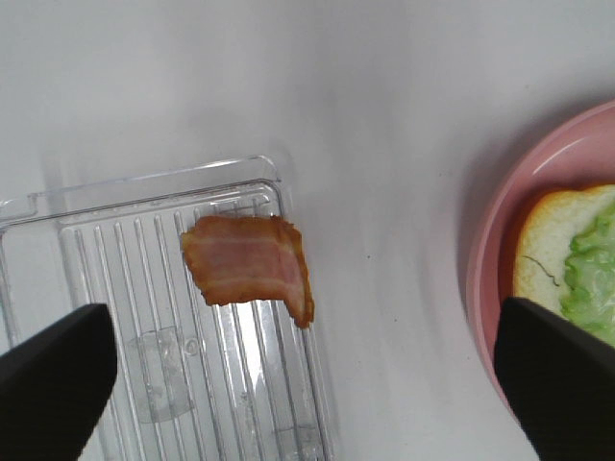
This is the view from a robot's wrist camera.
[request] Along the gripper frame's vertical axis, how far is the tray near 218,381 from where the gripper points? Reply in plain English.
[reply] Target offset 11.4 cm down.
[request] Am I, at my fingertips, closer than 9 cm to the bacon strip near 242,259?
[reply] no
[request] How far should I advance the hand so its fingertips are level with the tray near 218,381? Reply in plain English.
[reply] I'd say 11.6 cm.
